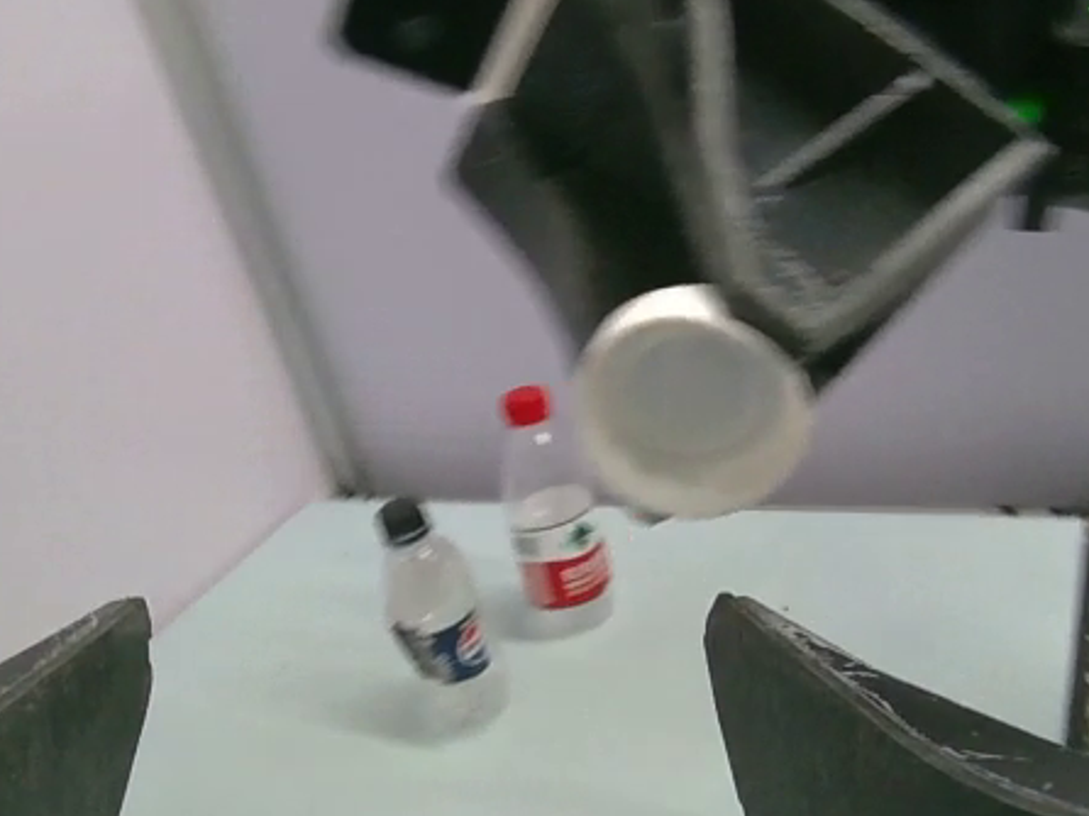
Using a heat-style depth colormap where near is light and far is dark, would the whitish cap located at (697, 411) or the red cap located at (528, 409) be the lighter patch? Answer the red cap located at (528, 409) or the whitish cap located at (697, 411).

the whitish cap

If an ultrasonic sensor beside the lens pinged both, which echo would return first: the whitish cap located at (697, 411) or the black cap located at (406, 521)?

the whitish cap

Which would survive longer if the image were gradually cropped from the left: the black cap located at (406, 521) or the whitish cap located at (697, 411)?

the whitish cap

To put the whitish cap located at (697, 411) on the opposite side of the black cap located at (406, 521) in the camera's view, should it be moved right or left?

left

